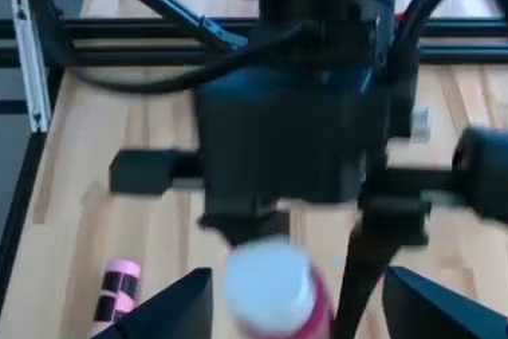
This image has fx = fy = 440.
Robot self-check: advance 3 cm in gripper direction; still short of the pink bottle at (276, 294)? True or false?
false
